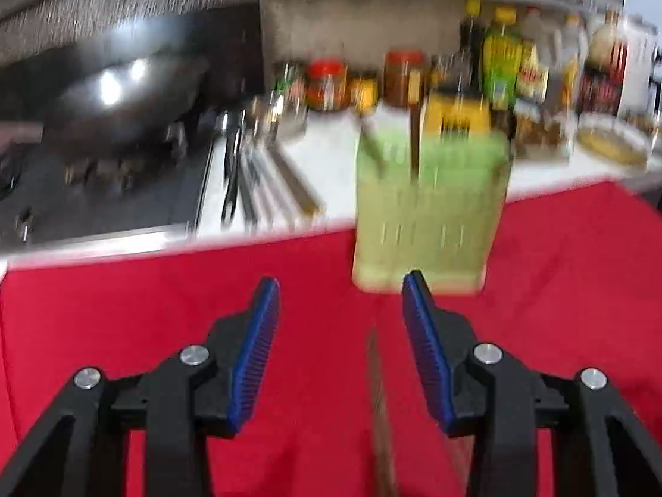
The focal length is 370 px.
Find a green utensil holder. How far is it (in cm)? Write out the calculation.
Position in the image: (437, 224)
Endpoints: (357, 211), (500, 214)
Span in pixels = √((500 - 357)² + (214 - 211)²) = 143 px
Real span ≈ 13.0 cm
Distance from the camera = focal length · real span / span in pixels = 370 · 13.0 / 143 = 33.6 cm
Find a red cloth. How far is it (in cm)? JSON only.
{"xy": [589, 280], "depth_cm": 34.2}
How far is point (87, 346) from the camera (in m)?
0.28
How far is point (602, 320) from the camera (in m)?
0.29
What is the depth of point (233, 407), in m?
0.06
